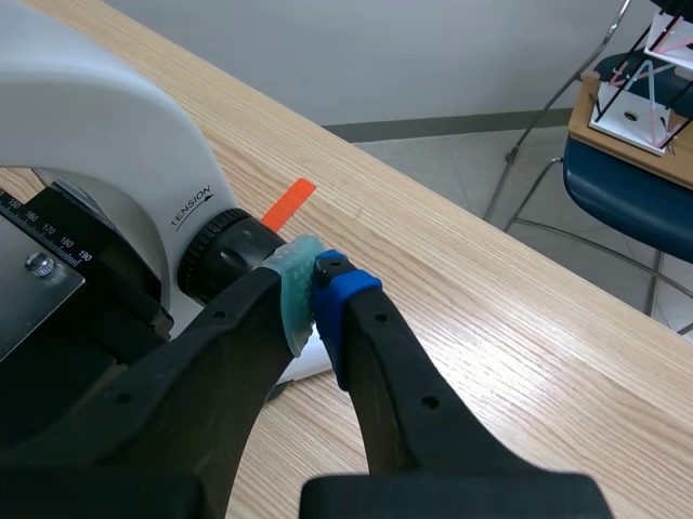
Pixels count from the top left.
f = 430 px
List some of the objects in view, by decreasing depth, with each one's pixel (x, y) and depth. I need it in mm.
- wooden board: [678, 168], 872 mm
- blue chair: [649, 208], 839 mm
- orange tape strip: [301, 189], 412 mm
- wooden board: [566, 374], 353 mm
- white microscope: [135, 200], 166 mm

